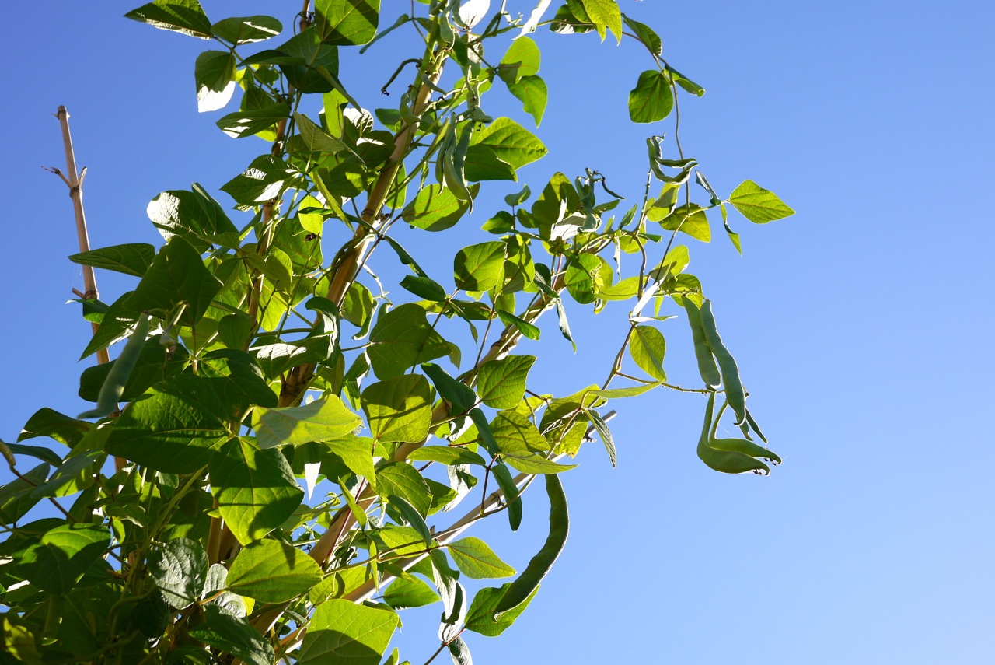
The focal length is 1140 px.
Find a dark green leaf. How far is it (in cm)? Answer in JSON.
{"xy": [176, 283], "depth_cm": 97.0}
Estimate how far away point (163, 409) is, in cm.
90.9
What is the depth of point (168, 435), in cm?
91.8
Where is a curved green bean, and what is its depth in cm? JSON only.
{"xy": [543, 554], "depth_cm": 110.2}
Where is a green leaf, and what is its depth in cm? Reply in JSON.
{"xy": [172, 425], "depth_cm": 91.9}
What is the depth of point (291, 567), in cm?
99.7
